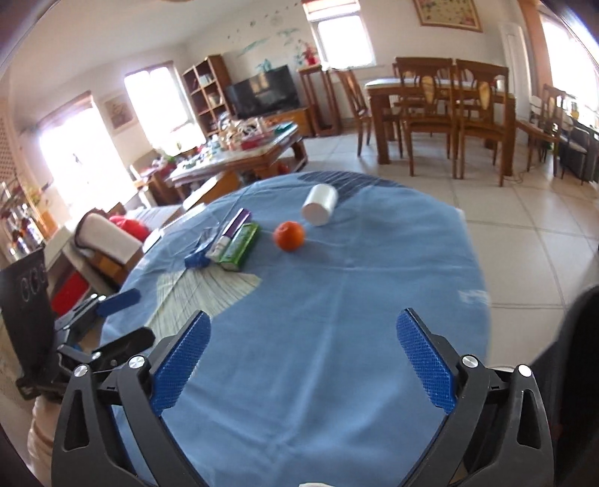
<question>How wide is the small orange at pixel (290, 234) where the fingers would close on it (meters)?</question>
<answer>Close to 0.037 m.</answer>
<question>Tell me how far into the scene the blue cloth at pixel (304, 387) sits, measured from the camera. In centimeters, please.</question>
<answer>It's roughly 16.1 cm from the lens.</answer>
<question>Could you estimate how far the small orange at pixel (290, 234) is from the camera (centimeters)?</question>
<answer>The small orange at pixel (290, 234) sits about 27.9 cm away.</answer>
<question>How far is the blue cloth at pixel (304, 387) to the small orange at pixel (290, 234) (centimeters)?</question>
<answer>About 17.5 cm apart.</answer>
